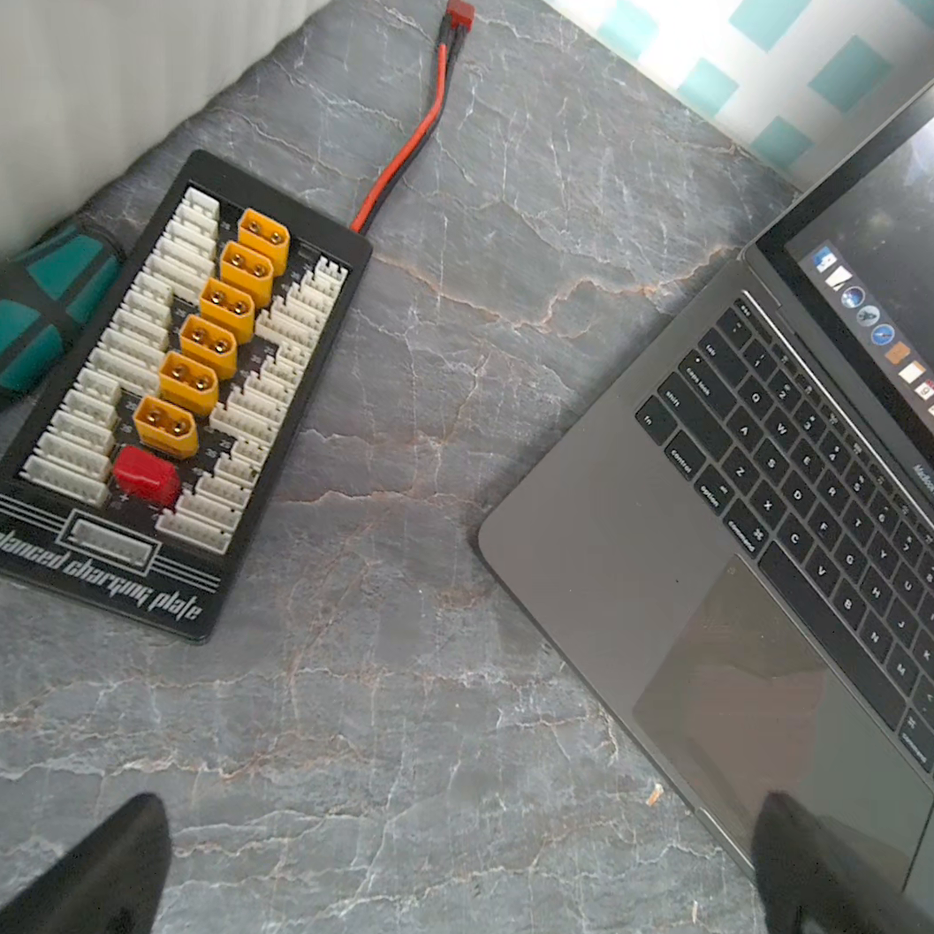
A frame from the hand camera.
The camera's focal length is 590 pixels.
Q1. How far does the hand have to reach forward to get level with the laptop?
A: 52 centimetres B: 20 centimetres C: 32 centimetres D: 85 centimetres
A1. B

Q2. How far is the green-handled screwdriver displaced vertically from the end effector's aim, in the end effector frame?
A: 6 centimetres up B: 6 centimetres down
A2. A

Q3. how far in front of the tool tip is the green-handled screwdriver, along the approach
A: 6 centimetres B: 11 centimetres
A3. B

Q4. Compared with the jaws, is the laptop on the left or the right?
A: left B: right
A4. B

Q5. Would the connector board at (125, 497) remain out ahead of the end effector after it moves 4 centimetres forward?
A: No B: Yes
A5. B

Q6. In image space from the wrist cam, does the gripper go up or down toward the connector board?
A: down B: up
A6. B

Q7. To center the gripper on the green-handled screwdriver, go left or right?
A: left B: right
A7. A

